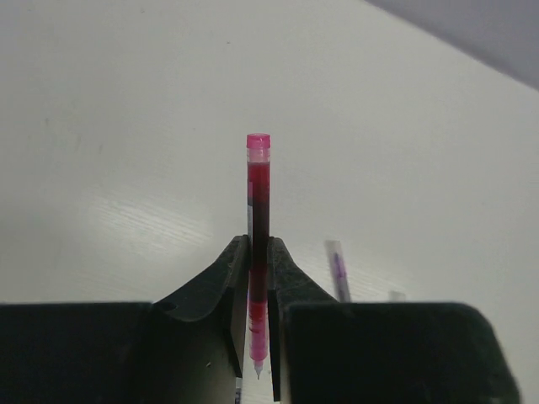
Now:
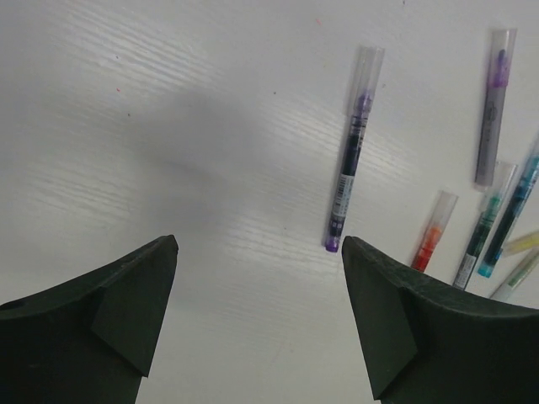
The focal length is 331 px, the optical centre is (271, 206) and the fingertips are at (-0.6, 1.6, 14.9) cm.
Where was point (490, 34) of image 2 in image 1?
[325, 244]
